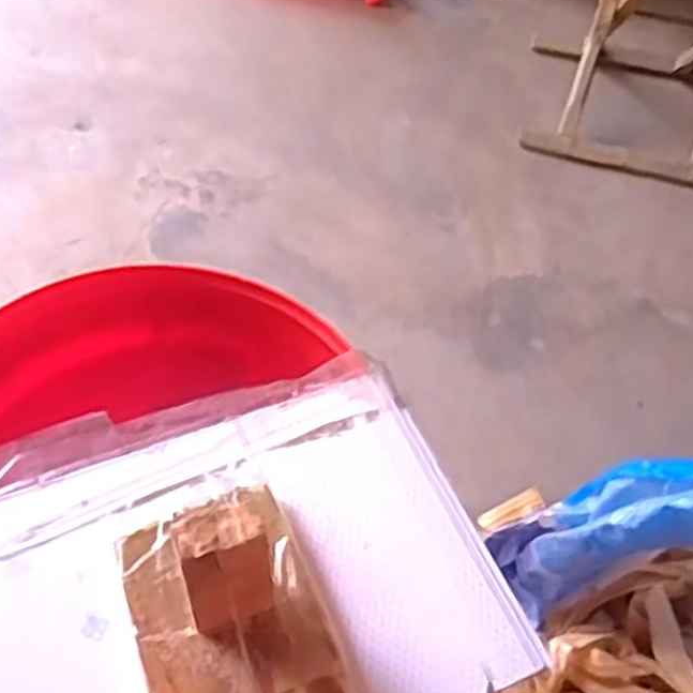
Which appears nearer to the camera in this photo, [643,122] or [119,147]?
[119,147]

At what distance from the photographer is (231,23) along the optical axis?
4.246 ft

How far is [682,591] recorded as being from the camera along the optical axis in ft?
2.576

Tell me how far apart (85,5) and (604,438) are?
3.263ft

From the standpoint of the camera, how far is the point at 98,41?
124.4 centimetres

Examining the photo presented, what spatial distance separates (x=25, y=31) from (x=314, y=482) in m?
1.056

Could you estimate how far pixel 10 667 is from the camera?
37.9 cm

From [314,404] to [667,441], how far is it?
56.3 cm

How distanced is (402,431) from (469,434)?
45.2 cm

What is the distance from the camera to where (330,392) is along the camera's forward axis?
488 mm

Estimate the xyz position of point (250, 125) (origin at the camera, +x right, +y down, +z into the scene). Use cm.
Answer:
(-13.4, -30.4, 115.6)

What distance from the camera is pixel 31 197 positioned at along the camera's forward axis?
1031mm

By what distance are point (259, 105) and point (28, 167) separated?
33.0 centimetres

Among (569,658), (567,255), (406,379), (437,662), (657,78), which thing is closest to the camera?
(437,662)

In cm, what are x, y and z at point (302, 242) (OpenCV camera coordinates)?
(-5.6, -13.0, 105.3)

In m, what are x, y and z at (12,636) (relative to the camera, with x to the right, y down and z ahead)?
(-0.160, 0.139, 0.388)

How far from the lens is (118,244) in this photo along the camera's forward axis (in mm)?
1002

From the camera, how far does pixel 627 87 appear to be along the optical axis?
1.304 metres

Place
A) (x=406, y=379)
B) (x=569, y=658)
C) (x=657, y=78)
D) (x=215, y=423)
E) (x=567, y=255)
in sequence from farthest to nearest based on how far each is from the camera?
(x=657, y=78), (x=567, y=255), (x=406, y=379), (x=569, y=658), (x=215, y=423)

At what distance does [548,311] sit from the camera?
3.360ft

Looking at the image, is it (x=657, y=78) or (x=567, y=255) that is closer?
(x=567, y=255)

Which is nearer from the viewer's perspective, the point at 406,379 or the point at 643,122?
the point at 406,379

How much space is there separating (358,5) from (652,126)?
1.611ft
